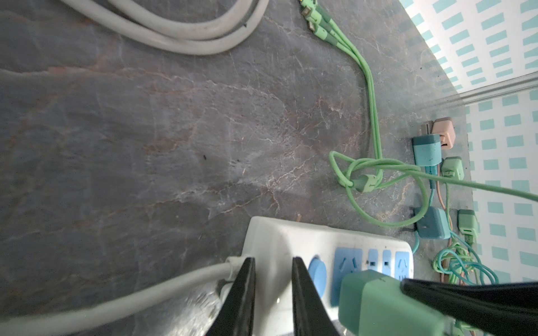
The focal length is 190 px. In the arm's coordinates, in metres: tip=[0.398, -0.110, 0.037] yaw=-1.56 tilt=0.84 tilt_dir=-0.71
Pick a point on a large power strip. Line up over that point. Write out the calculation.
Large power strip: at (277, 240)
Where the gripper would land: (270, 270)
Gap right in the image: about 0.004 m
Gap up in the image: about 0.013 m
Image right, in the arm's axes = (cos(yaw), sin(yaw)) = (cos(-1.56), sin(-1.56)) = (0.011, -1.000)
Image up, in the arm's axes = (-sin(yaw), cos(yaw)) = (1.000, 0.011)
Move = gap right * image right + gap up * image up = 0.004 * (0.011, -1.000) + 0.013 * (1.000, 0.011) = (0.013, -0.004) m
Goal = tip + move = (0.398, -0.110) + (0.013, -0.004) = (0.411, -0.114) m
Distance to move = sqrt(0.013^2 + (-0.004)^2) = 0.014 m
Lined up to begin with (within 0.02 m)? 0.014 < 0.02, so yes
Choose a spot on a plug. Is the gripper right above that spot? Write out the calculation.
Plug: at (443, 126)
Where the gripper would land: (270, 270)
Gap right in the image: about 0.401 m
Gap up in the image: about 0.144 m
Image right, in the arm's axes = (cos(yaw), sin(yaw)) = (cos(-1.56), sin(-1.56)) = (0.011, -1.000)
Image up, in the arm's axes = (-sin(yaw), cos(yaw)) = (1.000, 0.011)
Move = gap right * image right + gap up * image up = 0.401 * (0.011, -1.000) + 0.144 * (1.000, 0.011) = (0.148, -0.399) m
Goal = tip + move = (0.398, -0.110) + (0.148, -0.399) = (0.546, -0.509) m
Distance to move = sqrt(0.148^2 + (-0.399)^2) = 0.426 m
Lined up (within 0.02 m)? 0.426 >= 0.02, so no
